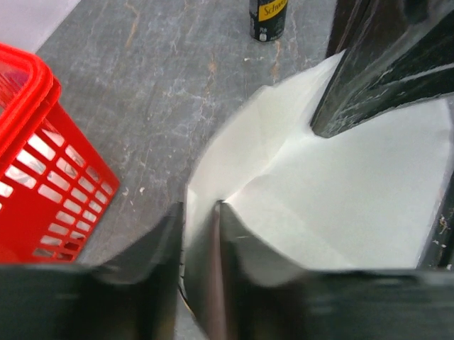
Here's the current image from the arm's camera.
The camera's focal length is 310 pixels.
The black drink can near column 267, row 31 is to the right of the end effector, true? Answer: Yes.
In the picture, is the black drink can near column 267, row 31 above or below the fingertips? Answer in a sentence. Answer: In the picture, the black drink can near column 267, row 31 is above the fingertips.
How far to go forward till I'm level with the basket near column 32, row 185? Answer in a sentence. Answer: The basket near column 32, row 185 lies ahead of the gripper tips, along the gripper axis, by 0.087 m.
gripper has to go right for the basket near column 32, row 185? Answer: No.
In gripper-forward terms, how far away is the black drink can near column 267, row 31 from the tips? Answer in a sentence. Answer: The approach depth from the fingertips to the black drink can near column 267, row 31 is about 0.387 m.
